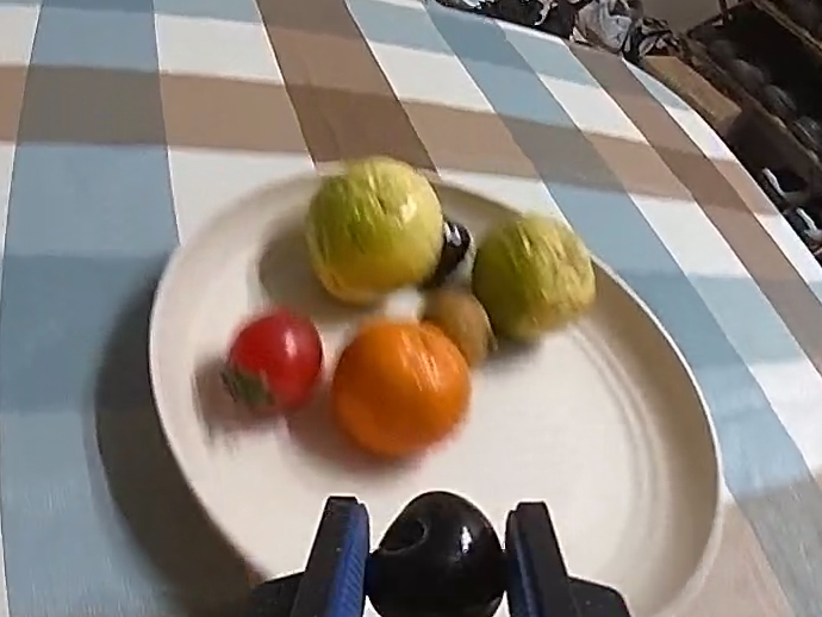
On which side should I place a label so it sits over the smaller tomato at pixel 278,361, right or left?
left
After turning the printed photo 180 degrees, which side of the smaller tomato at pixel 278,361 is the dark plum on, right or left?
left
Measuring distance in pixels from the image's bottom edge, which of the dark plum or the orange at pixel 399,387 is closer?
the dark plum
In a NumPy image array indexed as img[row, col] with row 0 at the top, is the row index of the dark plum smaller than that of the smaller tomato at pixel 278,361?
no
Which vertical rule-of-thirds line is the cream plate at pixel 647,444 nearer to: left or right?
right
